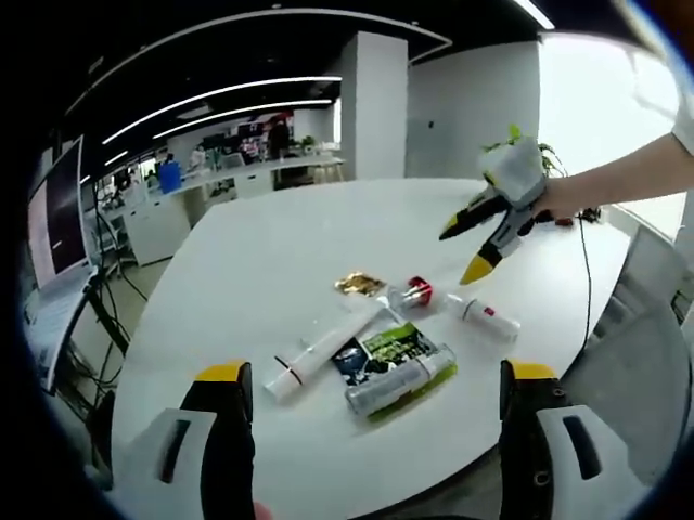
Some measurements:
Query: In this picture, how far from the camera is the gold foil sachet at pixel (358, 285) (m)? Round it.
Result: 0.38 meters
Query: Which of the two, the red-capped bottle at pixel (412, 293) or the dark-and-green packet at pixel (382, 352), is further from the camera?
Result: the red-capped bottle
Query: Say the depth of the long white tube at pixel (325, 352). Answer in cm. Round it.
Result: 24 centimeters
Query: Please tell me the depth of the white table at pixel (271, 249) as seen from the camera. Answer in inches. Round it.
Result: 20 inches
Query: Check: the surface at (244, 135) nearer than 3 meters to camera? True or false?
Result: false
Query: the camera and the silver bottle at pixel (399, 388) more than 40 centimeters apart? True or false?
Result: false
